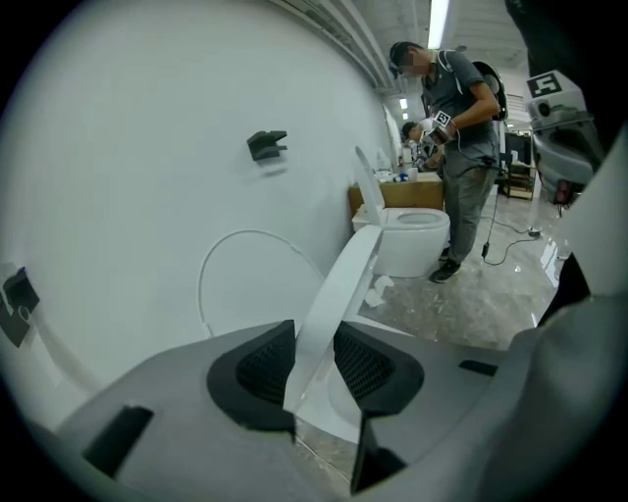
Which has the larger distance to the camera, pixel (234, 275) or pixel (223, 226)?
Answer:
Pixel (223, 226), I'd say.
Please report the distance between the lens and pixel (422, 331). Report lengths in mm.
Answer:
The camera is 676 millimetres from pixel (422, 331).
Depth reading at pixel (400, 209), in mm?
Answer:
Depth: 1089 millimetres.
